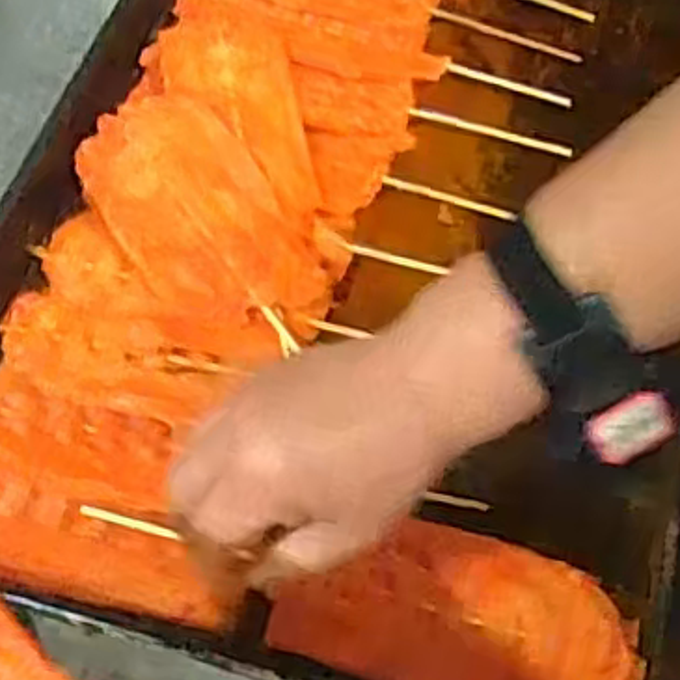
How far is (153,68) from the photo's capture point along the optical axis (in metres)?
0.664

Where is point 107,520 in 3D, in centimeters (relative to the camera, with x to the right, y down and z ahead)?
(-11.3, 8.8, 51.9)

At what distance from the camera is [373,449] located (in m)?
0.386

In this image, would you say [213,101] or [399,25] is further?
[399,25]

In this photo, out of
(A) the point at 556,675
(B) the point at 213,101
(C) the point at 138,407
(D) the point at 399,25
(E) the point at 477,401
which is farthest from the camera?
(D) the point at 399,25

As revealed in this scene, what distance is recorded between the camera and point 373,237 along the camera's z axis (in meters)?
0.622

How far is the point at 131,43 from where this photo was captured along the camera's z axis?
68.2 cm

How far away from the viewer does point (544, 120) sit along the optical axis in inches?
26.77

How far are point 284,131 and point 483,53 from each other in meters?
0.160

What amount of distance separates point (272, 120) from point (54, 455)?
0.815 feet

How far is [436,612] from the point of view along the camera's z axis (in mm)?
504

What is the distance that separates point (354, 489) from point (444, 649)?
5.88 inches

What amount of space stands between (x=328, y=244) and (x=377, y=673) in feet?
0.789

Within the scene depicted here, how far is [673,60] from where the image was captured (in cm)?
70.4

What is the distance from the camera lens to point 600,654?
49.4cm

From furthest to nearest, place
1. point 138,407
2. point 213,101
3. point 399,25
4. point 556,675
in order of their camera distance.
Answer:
point 399,25, point 213,101, point 138,407, point 556,675

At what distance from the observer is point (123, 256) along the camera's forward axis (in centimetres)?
59.4

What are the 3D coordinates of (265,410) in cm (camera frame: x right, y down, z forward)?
(-2.8, 2.6, 39.3)

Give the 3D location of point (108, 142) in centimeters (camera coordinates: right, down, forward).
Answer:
(-13.7, -11.8, 62.2)

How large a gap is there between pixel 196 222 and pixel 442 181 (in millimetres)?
156

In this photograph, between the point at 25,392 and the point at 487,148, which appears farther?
the point at 487,148

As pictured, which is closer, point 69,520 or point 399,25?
point 69,520

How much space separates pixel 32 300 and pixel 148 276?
6.7 centimetres
